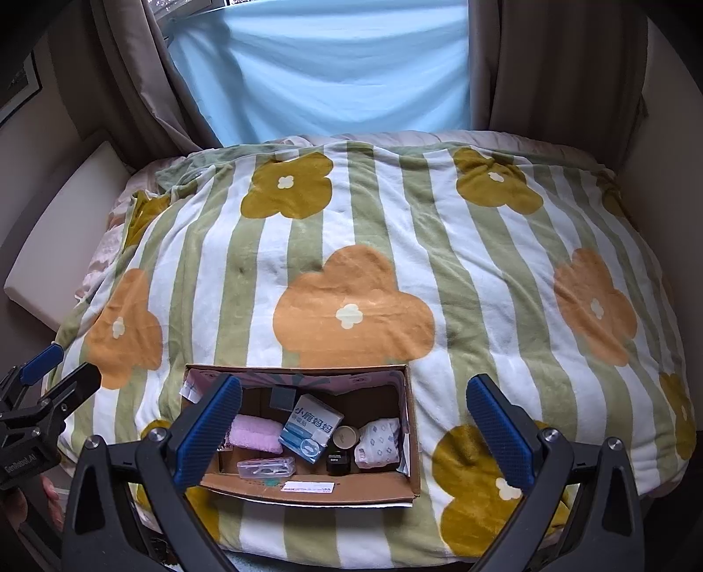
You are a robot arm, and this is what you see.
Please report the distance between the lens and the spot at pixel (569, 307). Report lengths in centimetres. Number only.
40.3
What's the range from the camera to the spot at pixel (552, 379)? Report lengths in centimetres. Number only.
33.4
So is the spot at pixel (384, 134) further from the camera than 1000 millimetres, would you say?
no
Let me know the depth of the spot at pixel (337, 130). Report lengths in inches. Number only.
37.1
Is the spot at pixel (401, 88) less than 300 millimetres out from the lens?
no
